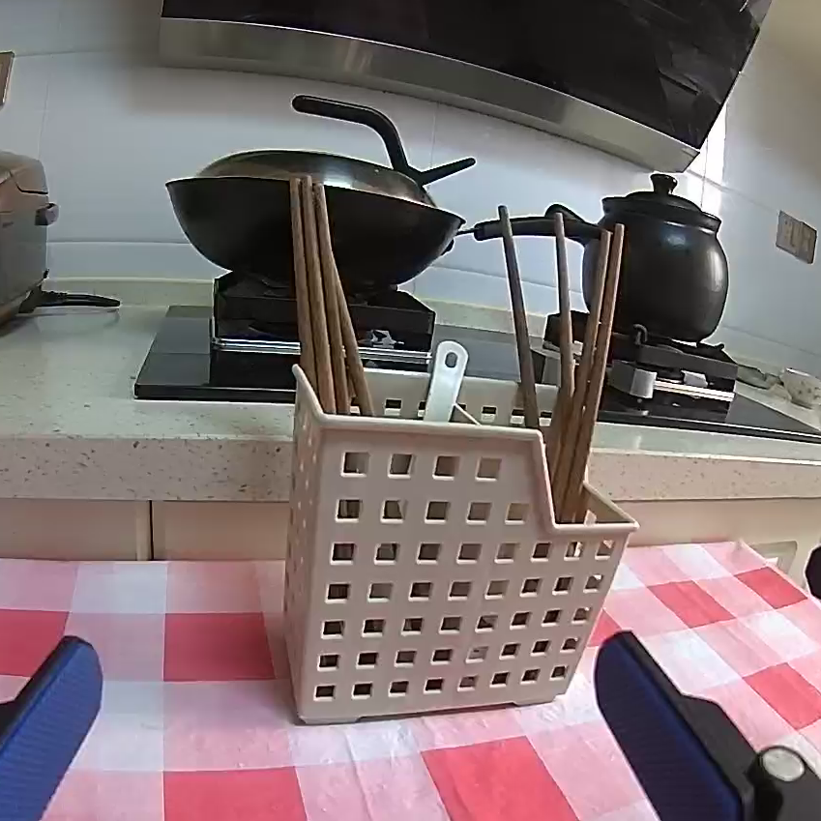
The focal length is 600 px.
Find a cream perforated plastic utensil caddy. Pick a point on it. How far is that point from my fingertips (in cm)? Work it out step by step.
Where the fingertips would meet: at (347, 629), depth ≈ 13.1 cm
Cream perforated plastic utensil caddy: at (437, 582), depth ≈ 23.7 cm
Ahead = object depth - fingertip depth = 23.7 - 13.1 = 10.6 cm
Right of the fingertips ≈ 3.6 cm
Down from the fingertips ≈ 0.9 cm
Straight-line distance = √(ahead² + right² + down²) = √(10.6² + 3.6² + 0.9²) = 11.2 cm
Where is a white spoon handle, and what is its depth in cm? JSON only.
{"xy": [445, 383], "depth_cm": 28.2}
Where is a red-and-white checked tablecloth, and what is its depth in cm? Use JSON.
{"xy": [246, 815], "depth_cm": 20.6}
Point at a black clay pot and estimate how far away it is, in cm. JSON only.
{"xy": [670, 263], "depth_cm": 63.5}
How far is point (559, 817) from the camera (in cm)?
21.4
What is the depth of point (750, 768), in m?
0.065
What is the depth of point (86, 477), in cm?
31.4
